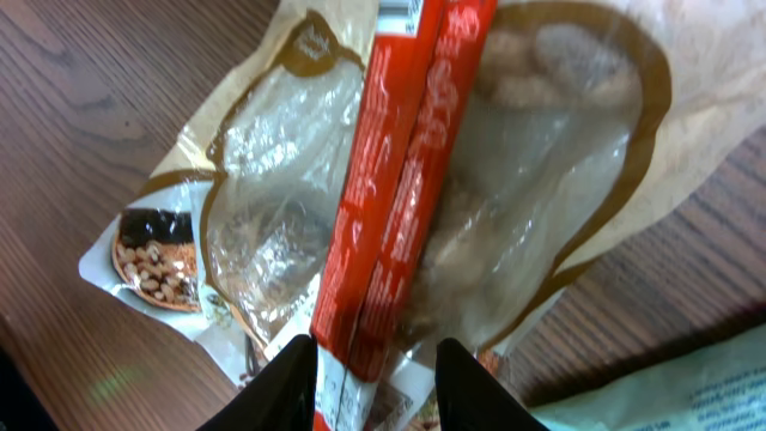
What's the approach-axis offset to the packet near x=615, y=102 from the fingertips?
around 0.022 m

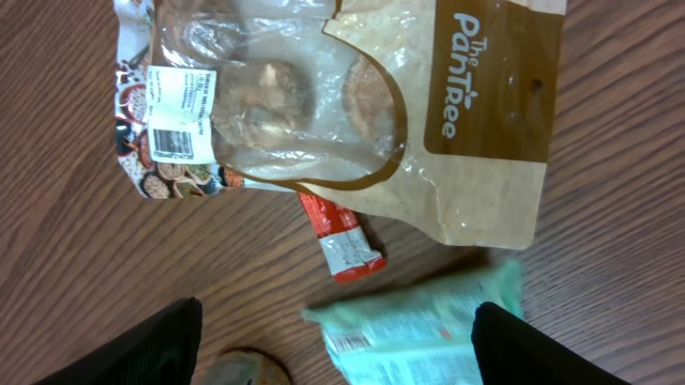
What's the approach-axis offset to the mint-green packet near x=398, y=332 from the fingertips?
around 0.079 m

